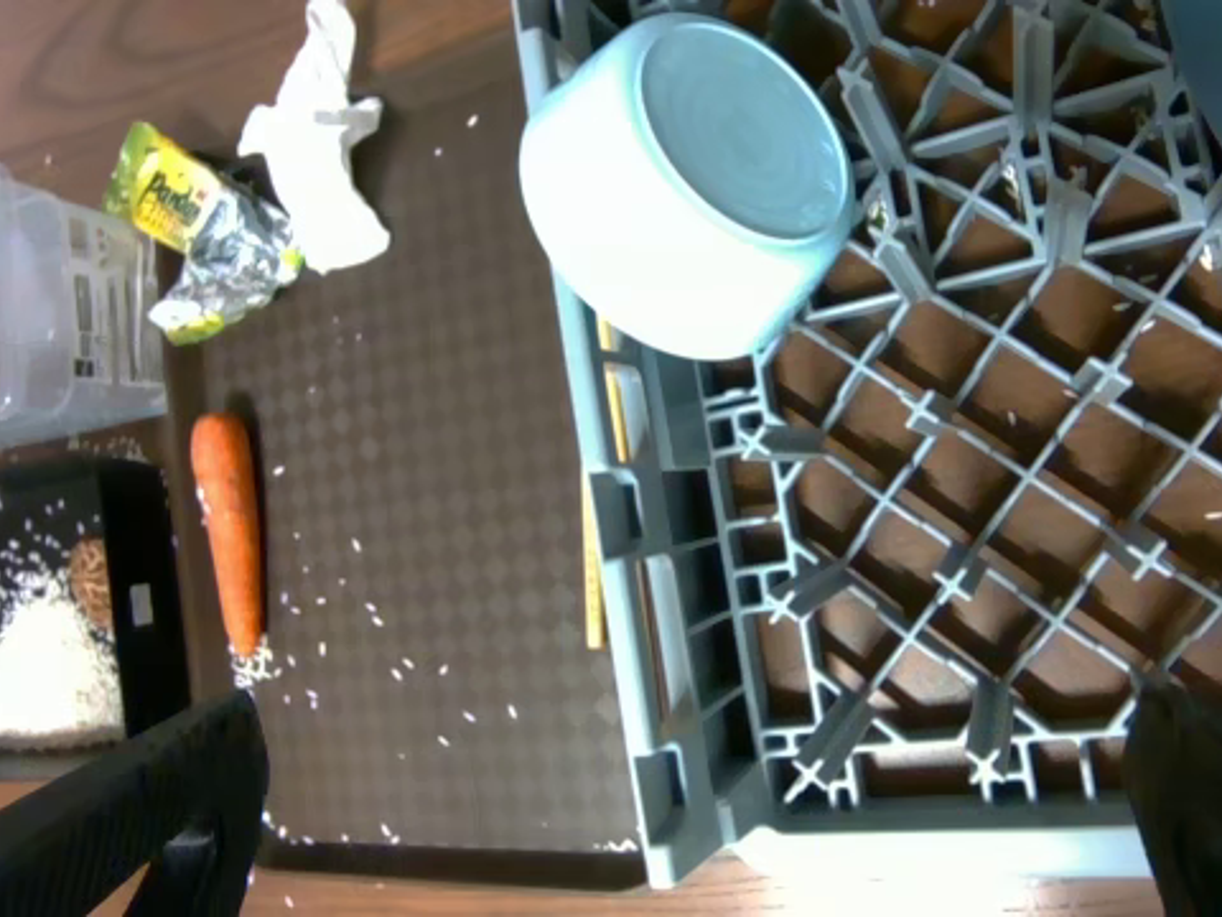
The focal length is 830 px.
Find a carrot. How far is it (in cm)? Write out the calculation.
Pixel: (222, 462)
Edge pixels: (214, 413), (253, 649)
Apparent size = sqrt((253 - 214)^2 + (649 - 413)^2) = 239 px
Real size ≈ 13.2 cm
Distance from the camera = focal length * real size / apparent size = 830 * 13.2 / 239 = 45.8 cm
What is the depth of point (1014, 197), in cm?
31.2
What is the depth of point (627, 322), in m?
0.266
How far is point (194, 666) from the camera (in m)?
0.484
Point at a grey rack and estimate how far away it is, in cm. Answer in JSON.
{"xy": [749, 773], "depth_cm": 33.2}
